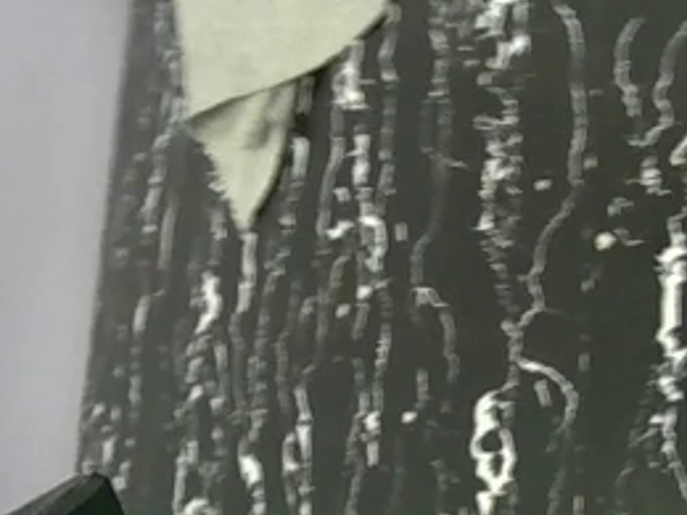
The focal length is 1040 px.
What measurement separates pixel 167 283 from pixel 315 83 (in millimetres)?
219

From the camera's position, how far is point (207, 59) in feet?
2.349

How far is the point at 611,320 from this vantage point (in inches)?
15.03

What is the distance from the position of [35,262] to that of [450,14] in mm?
557

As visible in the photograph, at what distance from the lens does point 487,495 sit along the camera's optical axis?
420 millimetres

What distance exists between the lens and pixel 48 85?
99.2 cm

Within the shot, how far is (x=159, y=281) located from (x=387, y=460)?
345 millimetres

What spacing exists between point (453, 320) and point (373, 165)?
4.73 inches

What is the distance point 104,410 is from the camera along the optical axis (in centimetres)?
83.5

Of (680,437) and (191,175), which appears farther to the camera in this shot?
(191,175)

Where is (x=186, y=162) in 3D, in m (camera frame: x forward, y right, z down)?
(0.787, -0.115, -0.069)

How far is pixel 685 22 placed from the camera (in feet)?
1.258

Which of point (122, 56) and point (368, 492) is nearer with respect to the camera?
point (368, 492)

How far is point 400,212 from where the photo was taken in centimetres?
52.3

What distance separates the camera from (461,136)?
19.34 inches

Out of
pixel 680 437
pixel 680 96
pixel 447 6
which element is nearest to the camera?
pixel 680 437

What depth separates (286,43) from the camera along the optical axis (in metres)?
0.644

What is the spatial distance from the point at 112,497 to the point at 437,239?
0.353 metres

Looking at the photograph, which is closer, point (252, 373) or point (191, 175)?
point (252, 373)

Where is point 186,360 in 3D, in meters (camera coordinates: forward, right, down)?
(0.717, -0.107, 0.072)

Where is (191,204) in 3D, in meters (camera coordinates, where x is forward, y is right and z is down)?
(0.761, -0.108, -0.036)

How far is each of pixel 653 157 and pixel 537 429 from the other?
0.114 meters

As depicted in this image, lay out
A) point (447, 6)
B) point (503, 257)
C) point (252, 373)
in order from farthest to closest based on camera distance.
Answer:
point (252, 373)
point (447, 6)
point (503, 257)
